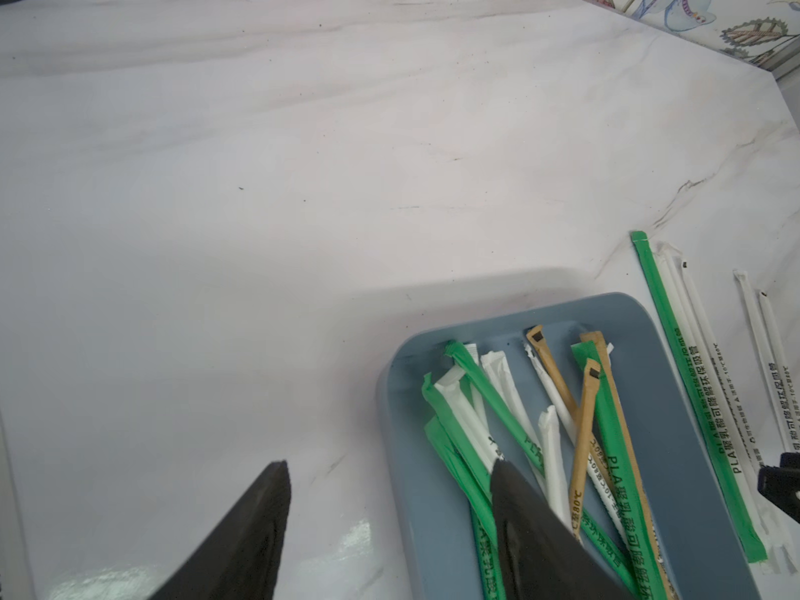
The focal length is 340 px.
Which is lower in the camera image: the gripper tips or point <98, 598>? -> point <98, 598>
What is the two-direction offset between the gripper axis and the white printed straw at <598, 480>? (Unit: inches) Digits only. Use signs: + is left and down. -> [-4.8, 3.7]
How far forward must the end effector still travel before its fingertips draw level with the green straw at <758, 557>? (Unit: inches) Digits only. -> 2.8
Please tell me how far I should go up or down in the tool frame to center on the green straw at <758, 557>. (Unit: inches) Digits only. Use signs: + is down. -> 6.9
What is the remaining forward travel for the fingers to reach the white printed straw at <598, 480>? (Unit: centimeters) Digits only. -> 6.9
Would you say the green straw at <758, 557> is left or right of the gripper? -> right
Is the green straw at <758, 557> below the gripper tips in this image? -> yes
